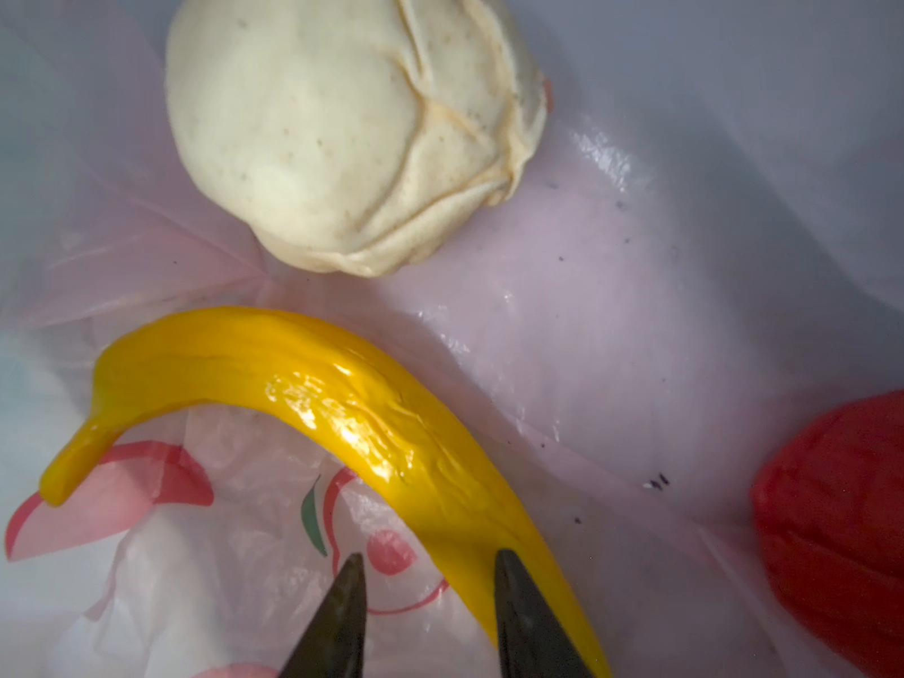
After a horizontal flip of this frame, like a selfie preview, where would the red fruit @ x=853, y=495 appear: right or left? left
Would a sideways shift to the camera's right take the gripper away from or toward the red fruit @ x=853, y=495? toward
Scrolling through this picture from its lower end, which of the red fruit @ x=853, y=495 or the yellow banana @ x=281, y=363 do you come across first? the red fruit
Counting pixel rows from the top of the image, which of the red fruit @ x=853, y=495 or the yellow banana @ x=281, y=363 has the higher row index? the red fruit
